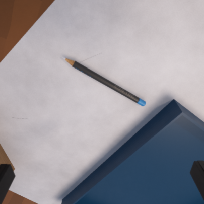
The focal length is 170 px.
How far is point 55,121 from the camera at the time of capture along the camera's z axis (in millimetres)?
244

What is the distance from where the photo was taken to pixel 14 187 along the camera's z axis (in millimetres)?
326

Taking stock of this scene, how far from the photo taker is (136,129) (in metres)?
0.250

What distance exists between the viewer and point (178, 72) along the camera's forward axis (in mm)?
205

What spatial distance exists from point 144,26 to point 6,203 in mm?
411

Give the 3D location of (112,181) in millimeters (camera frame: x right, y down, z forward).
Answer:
(19, 144, 311)

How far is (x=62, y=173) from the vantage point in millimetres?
305

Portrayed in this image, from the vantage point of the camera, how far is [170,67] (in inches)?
7.93

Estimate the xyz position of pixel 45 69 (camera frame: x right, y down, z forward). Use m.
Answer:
(-0.065, -0.037, 0.203)

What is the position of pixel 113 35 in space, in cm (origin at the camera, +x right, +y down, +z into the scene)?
(1.2, -6.9, 18.4)

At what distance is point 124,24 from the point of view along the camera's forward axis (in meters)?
0.178

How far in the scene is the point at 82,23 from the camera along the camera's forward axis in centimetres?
17.8

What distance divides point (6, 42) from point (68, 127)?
127mm

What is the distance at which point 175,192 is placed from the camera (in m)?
0.332
